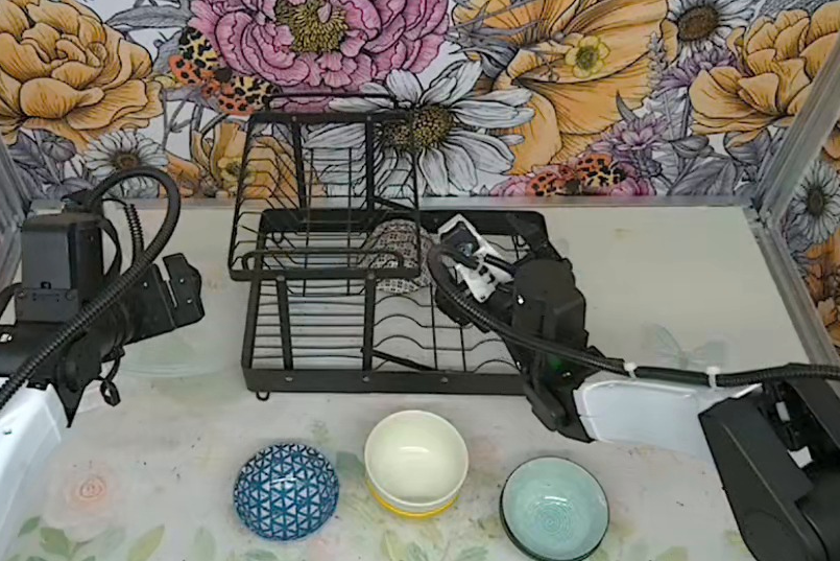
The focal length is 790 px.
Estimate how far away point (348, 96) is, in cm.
113.0
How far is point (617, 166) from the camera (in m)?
1.25
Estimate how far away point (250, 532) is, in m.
0.85
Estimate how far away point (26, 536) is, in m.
0.90
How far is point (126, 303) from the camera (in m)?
0.70
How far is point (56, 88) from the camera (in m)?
1.12
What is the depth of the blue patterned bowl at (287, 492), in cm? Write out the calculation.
Real size ≈ 11.2 cm
Edge pixels: (264, 537), (310, 446)
Size in pixels = √((310 − 264)² + (537 − 446)²) = 102 px
Depth = focal length × real size / size in pixels = 790 × 11.2 / 102 = 86.7 cm
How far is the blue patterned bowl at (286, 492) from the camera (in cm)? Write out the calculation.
Real size ≈ 11.8 cm
Edge pixels: (240, 468), (333, 515)
Size in pixels = √((333 − 240)² + (515 − 468)²) = 104 px
Depth = focal length × real size / size in pixels = 790 × 11.8 / 104 = 89.6 cm
